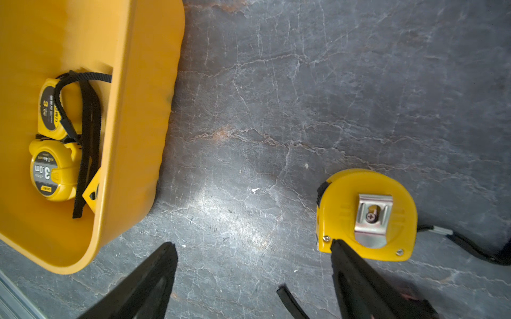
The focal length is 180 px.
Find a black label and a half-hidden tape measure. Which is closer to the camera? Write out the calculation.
Black label: pixel (45, 163), depth ≈ 17.4 cm
Half-hidden tape measure: pixel (366, 205), depth ≈ 11.2 cm
Compare the depths: 11.2 < 17.4
Closer to the camera: half-hidden tape measure
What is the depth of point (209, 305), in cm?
18.0
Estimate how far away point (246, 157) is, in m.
0.157
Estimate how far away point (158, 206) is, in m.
0.186
